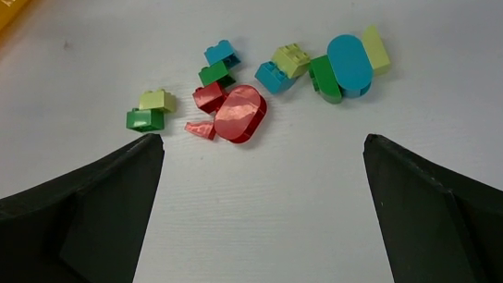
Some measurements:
Prompt: If the green brick at x=215, y=73 is the target, is a rightward correction in the camera view the wrong move?
Response: yes

Prompt: Is nudging the green brick at x=215, y=73 to the right in the camera frame the way to close the gap between it and the gripper?
Response: yes

Prompt: If the gripper shifted slightly right, as seen from its camera, would its distance to the yellow-green brick at x=374, y=46 become larger or smaller?
Response: smaller

Prompt: In the camera view, is neither 'the gripper is right of the yellow-green brick at x=374, y=46' nor 'the yellow-green brick at x=374, y=46 is left of the gripper' false?
Response: no

